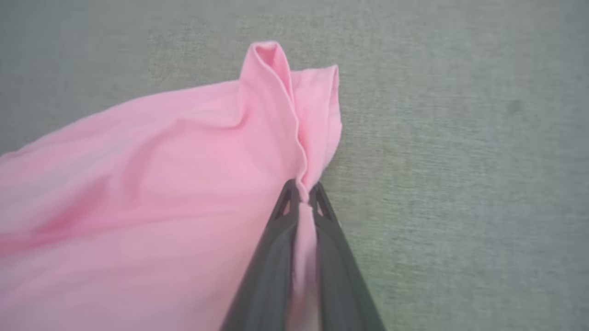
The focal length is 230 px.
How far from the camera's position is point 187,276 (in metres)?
0.112

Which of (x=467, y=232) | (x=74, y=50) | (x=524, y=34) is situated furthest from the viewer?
(x=74, y=50)

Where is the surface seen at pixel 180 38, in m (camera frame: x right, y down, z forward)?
(-0.082, -0.090, 0.161)

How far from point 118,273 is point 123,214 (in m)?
0.030

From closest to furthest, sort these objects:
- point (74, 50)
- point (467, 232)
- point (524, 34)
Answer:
point (467, 232) < point (524, 34) < point (74, 50)

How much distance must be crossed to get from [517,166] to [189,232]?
179 mm

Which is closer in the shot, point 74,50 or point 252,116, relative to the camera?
point 252,116

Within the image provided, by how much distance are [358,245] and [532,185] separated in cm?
9.9

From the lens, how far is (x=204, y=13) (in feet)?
0.542

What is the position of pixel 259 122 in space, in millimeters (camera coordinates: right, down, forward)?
(-19, -23, 125)

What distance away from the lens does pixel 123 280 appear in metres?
0.113

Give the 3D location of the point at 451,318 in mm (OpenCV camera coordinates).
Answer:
(76, 75, 108)

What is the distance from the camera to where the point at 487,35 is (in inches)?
5.59

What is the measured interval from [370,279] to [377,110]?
9.2cm

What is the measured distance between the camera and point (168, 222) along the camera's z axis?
0.119 m

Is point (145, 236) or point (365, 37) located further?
point (365, 37)

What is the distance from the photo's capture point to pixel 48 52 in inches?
6.70

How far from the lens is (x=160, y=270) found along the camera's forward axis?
113 millimetres

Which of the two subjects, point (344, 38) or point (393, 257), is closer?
point (393, 257)

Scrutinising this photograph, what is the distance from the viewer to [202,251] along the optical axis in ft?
0.375

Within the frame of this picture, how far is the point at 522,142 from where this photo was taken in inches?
4.87

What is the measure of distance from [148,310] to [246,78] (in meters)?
0.130

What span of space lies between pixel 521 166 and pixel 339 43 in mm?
126
